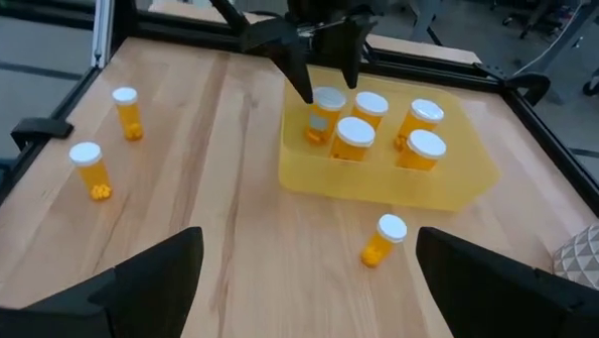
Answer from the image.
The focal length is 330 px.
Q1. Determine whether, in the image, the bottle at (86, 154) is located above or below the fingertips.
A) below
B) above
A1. B)

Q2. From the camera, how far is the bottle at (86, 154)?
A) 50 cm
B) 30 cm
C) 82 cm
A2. B)

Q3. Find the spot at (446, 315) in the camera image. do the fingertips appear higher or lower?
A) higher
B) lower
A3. A)

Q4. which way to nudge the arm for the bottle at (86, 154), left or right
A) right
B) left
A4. B)

